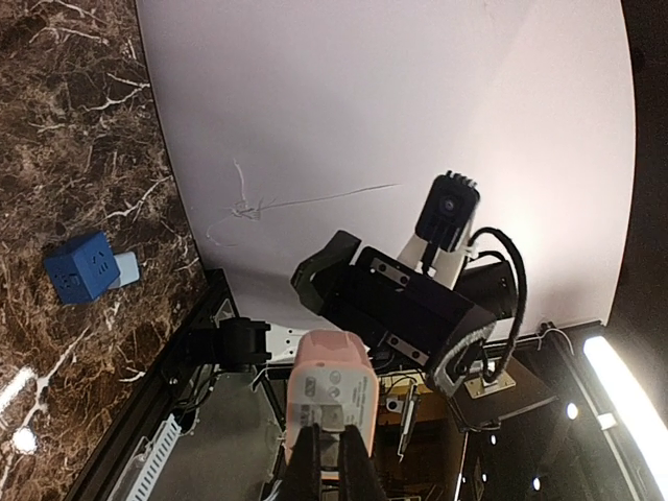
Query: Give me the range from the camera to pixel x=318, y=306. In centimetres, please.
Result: ~25.9 centimetres
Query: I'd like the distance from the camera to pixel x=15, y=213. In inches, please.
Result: ~10.9 inches
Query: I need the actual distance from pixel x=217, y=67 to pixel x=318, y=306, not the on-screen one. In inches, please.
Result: ~21.1 inches
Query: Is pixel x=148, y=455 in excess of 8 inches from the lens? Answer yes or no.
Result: yes
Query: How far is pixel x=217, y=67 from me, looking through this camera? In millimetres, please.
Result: ~583 millimetres
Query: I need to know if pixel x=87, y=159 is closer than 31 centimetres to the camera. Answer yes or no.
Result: no
